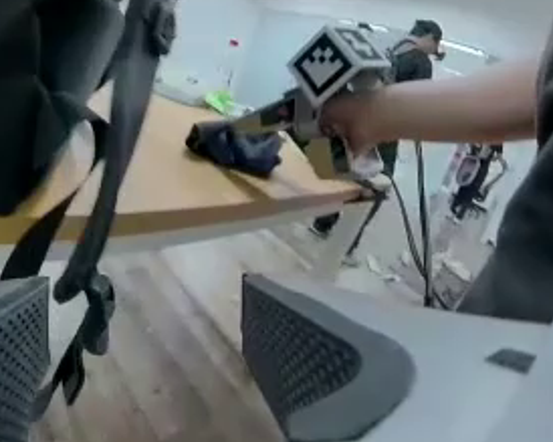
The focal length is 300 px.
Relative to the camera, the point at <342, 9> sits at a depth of 487.7 centimeters.
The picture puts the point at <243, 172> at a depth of 43.6 centimeters.
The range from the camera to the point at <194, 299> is 132.5 centimeters.
